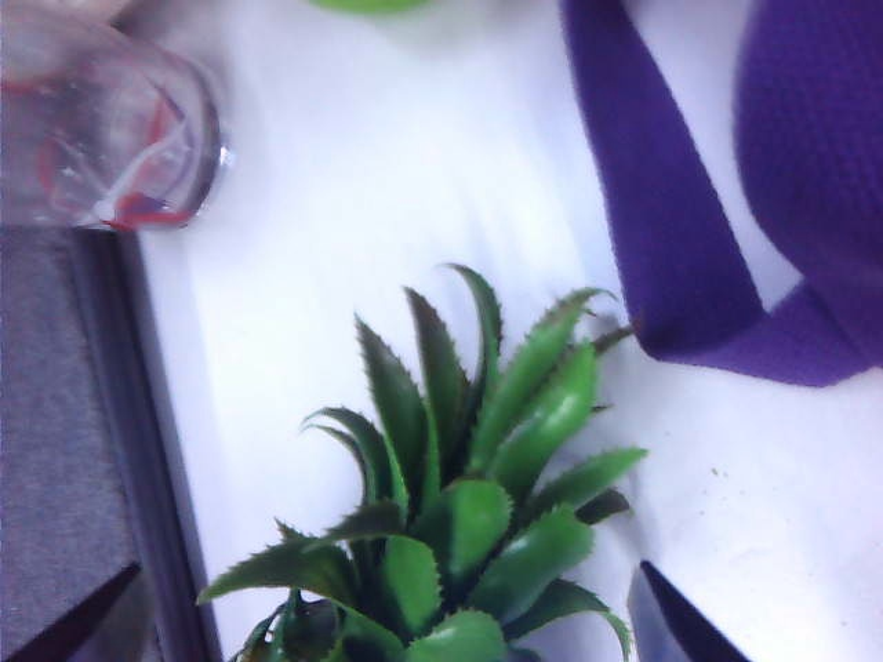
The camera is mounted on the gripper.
Input: Which sideways direction is toward the purple-strapped bag at (707, 299) for the gripper, left or right?
Output: right
Input: From the pineapple at (451, 555), which vertical direction in the image leads to the purple-strapped bag at (707, 299)? Say up or down.
Output: up
Input: In the photo, is the pineapple at (451, 555) further right or further left than the purple-strapped bag at (707, 299)?
Output: left
